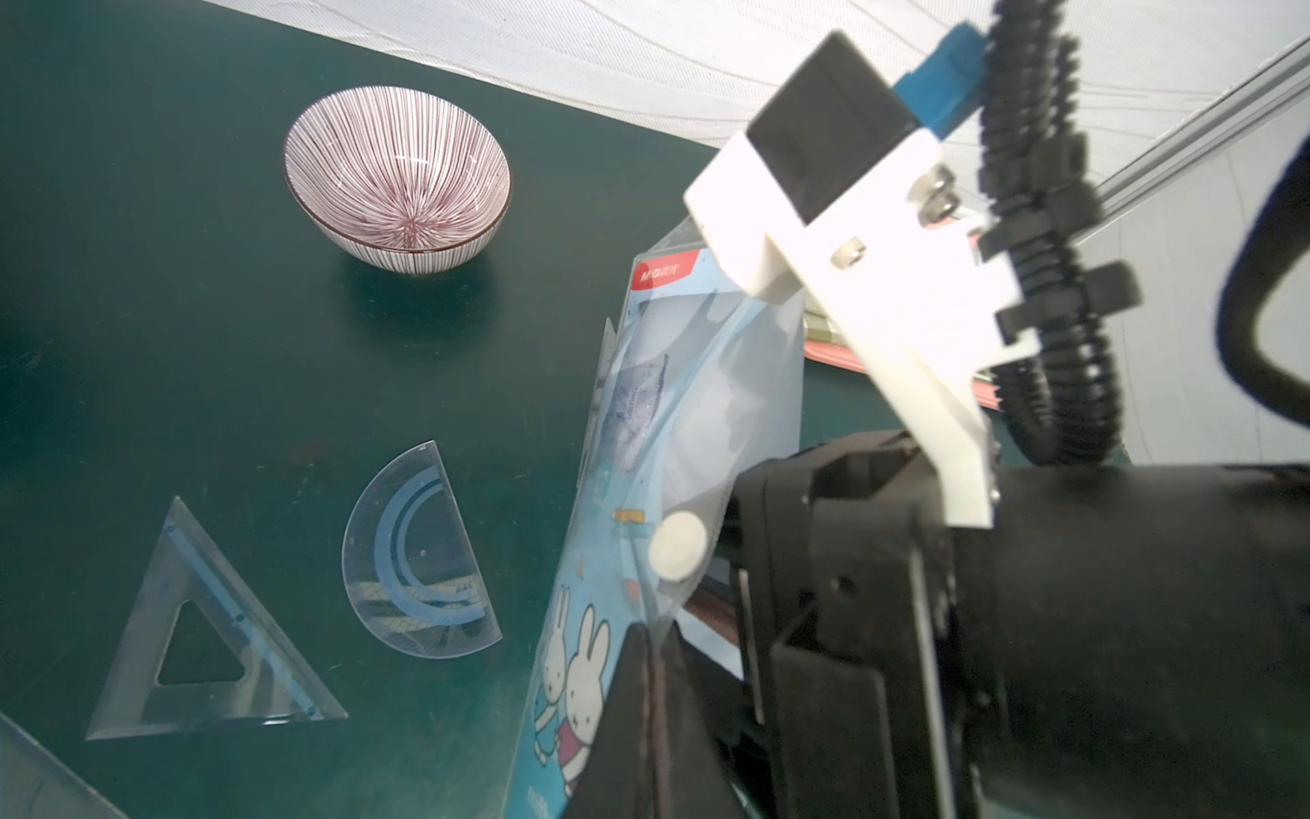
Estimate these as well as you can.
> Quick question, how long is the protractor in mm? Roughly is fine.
92 mm
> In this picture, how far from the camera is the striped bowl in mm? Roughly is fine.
291 mm
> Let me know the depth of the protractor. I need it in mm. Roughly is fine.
233 mm
